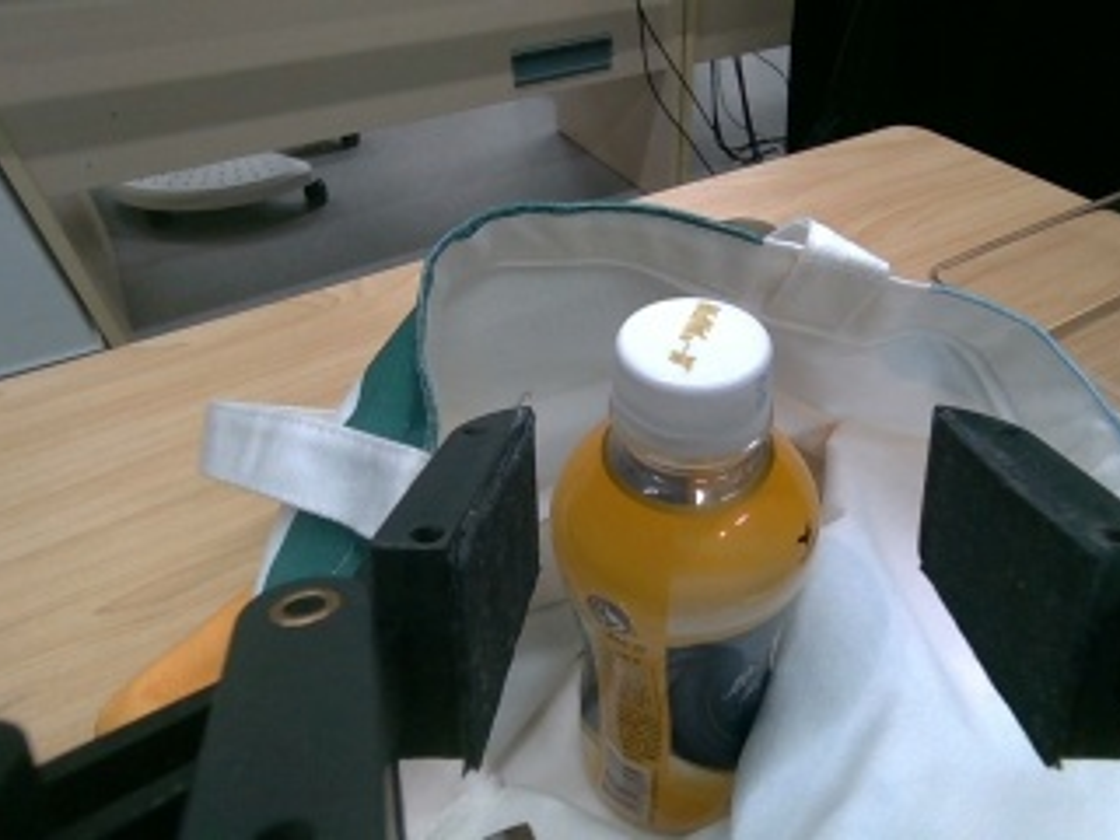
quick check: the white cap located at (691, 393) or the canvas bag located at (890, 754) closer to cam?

The white cap is closer.

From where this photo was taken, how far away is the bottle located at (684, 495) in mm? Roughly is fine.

About 147 mm from the camera.

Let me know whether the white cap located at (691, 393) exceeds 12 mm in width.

Yes

